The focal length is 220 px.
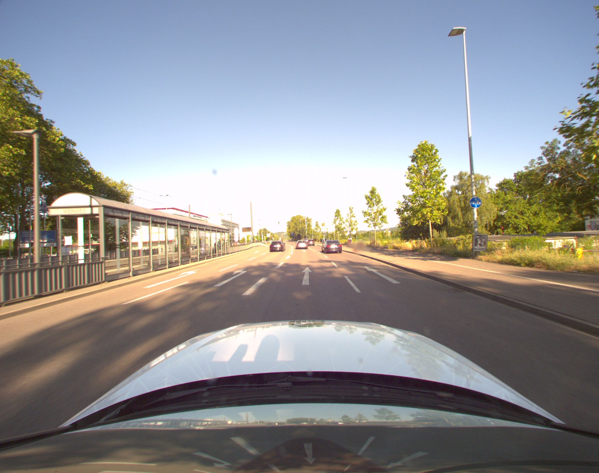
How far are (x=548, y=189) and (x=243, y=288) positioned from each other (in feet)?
134

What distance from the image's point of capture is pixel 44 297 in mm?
6155

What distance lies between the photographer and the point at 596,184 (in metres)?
6.70

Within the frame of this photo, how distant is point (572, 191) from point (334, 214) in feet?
126

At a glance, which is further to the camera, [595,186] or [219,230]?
[219,230]

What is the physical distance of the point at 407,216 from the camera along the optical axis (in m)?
18.5

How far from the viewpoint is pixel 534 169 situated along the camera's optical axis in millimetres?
28386

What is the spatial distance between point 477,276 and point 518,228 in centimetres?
5841

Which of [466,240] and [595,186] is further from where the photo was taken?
[466,240]

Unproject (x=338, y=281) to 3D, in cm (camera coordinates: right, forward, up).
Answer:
(123, 789, -162)

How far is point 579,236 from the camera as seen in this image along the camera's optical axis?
2762cm

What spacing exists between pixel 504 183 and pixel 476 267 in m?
63.8

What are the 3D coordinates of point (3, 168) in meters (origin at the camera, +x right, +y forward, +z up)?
(-24.77, 18.50, 5.48)

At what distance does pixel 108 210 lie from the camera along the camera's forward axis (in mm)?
8523

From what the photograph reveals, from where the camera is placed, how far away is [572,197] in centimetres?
2676

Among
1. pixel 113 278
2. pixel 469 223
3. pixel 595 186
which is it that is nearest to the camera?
pixel 595 186

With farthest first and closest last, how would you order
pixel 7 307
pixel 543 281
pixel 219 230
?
pixel 219 230, pixel 543 281, pixel 7 307

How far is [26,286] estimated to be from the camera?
5746mm

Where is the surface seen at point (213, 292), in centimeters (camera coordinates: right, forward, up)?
(-273, 682, -171)

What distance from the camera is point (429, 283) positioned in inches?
289

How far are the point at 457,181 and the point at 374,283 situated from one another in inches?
2139

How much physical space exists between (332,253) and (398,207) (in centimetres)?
796
